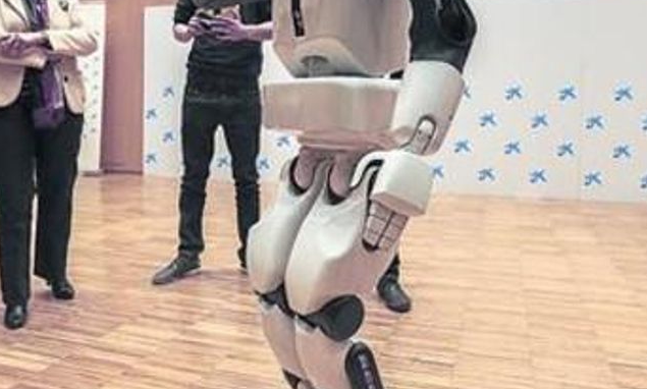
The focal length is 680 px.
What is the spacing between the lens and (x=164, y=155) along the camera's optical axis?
596 centimetres

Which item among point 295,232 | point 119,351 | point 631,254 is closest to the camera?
point 295,232

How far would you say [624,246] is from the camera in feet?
11.3

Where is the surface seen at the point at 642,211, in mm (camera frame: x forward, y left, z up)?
(4417, -2067, -102)

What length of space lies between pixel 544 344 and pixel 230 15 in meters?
1.50

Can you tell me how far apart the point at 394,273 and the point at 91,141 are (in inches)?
173

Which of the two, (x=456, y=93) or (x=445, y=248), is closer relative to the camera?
(x=456, y=93)

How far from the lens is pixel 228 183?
5.55 metres

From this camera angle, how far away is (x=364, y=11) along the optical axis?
129 cm

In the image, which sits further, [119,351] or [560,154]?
[560,154]

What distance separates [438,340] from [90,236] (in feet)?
7.06

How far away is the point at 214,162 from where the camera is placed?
5788 mm

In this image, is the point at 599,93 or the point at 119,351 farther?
the point at 599,93

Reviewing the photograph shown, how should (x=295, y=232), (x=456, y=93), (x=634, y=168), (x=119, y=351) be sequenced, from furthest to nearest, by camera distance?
(x=634, y=168) → (x=119, y=351) → (x=295, y=232) → (x=456, y=93)

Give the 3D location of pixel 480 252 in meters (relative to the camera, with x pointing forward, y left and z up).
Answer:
(3.32, -0.76, -0.27)

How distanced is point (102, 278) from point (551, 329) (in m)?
1.75

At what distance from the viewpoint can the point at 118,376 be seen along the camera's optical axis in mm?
1904

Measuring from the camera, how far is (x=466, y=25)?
1.20 meters

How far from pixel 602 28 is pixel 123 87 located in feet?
13.5

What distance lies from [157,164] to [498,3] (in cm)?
319

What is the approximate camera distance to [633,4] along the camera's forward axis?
457cm

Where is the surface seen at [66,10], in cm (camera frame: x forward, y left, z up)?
(234, 90, 65)

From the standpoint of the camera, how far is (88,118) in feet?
20.1
